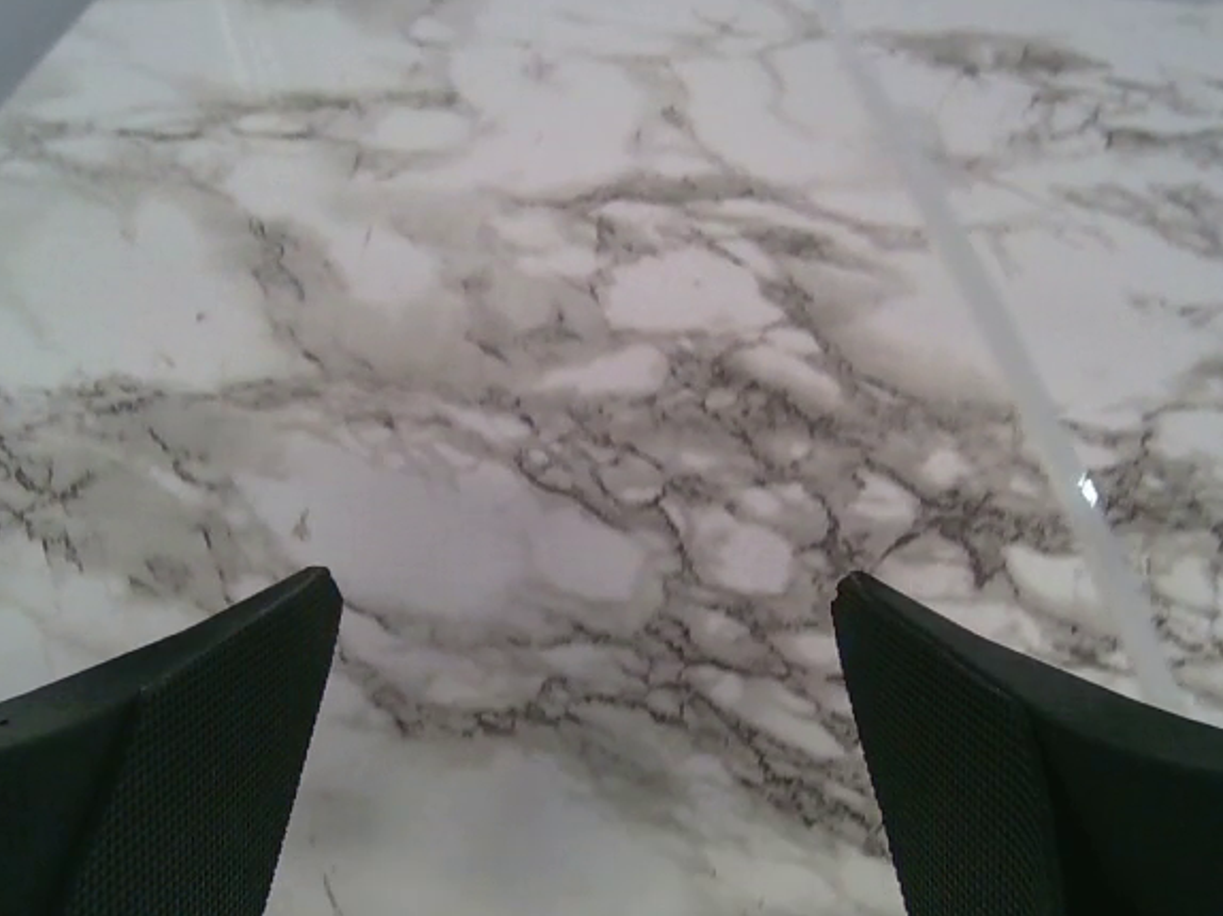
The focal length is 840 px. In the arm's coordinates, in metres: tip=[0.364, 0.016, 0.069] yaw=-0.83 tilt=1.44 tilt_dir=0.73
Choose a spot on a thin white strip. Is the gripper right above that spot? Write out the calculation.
Thin white strip: at (1111, 571)
Going straight down, the gripper lands at: (552, 696)
Gap right in the image ≈ 0.153 m
Gap up in the image ≈ 0.037 m
Image right, in the arm's axes = (cos(yaw), sin(yaw)) = (cos(-0.83), sin(-0.83)) = (0.675, -0.738)
Image up, in the arm's axes = (-sin(yaw), cos(yaw)) = (0.738, 0.675)
Move = gap right × image right + gap up × image up = 0.153 × (0.675, -0.738) + 0.037 × (0.738, 0.675) = (0.131, -0.088) m
Target = tip + move = (0.364, 0.016) + (0.131, -0.088) = (0.495, -0.072) m
Length of the move = √(0.131² + (-0.088)²) = 0.158 m
Lined up (within 0.02 m)? 0.158 ≥ 0.02, so no
